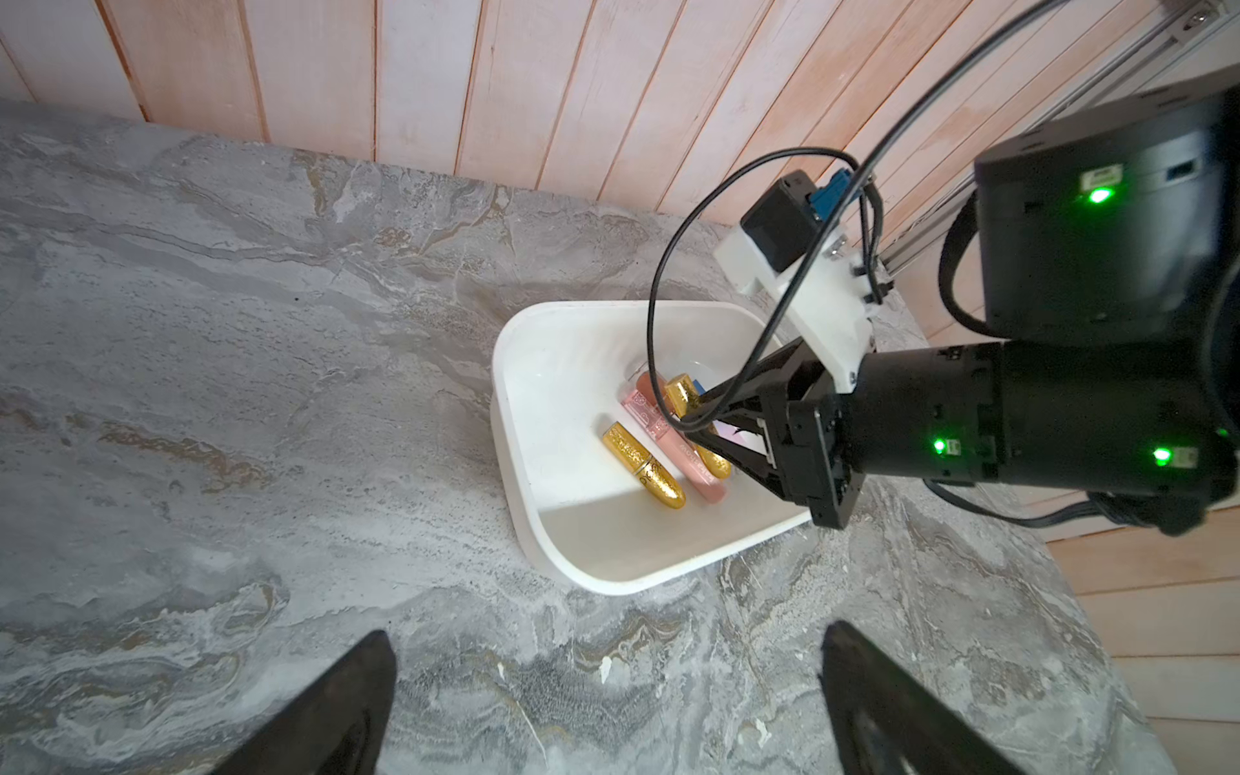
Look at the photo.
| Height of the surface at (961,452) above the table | 18.8 cm |
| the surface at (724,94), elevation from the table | 11.5 cm |
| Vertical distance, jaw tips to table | 17.1 cm |
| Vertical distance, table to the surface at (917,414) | 18.2 cm |
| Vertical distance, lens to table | 26.9 cm |
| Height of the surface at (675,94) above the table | 10.2 cm |
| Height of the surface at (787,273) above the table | 17.9 cm |
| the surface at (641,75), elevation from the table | 10.7 cm |
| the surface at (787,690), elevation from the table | 0.0 cm |
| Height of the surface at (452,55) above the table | 7.9 cm |
